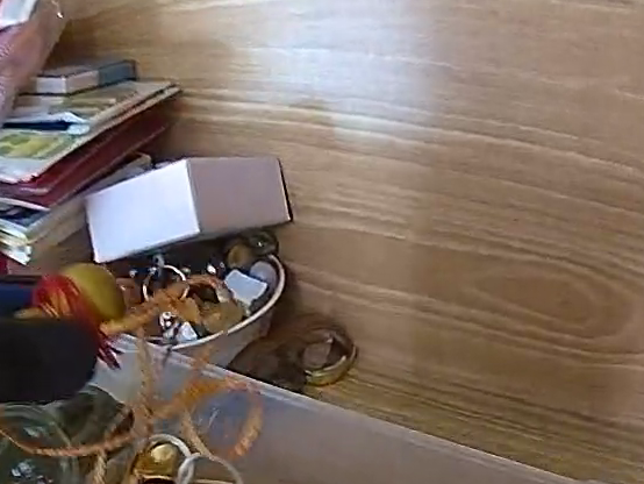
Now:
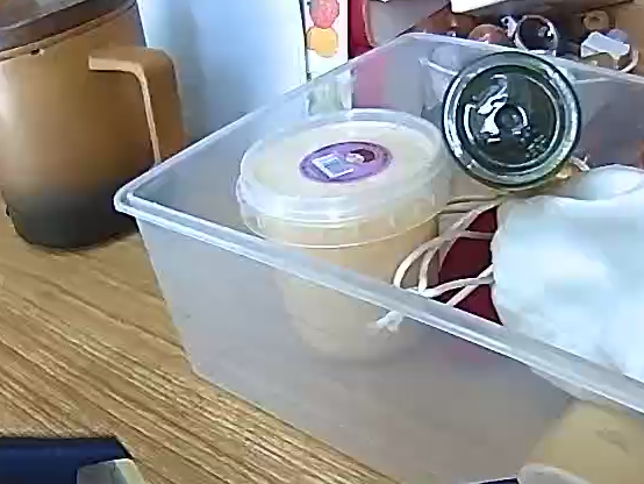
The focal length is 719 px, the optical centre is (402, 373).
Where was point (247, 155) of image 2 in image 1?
out of view
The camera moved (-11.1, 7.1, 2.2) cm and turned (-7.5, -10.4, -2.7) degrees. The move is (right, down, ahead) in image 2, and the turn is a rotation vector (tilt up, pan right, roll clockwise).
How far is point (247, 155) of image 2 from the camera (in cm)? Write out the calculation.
Same point in image 1: out of view, so can't triangulate
Estimated depth ≈ 22.6 cm
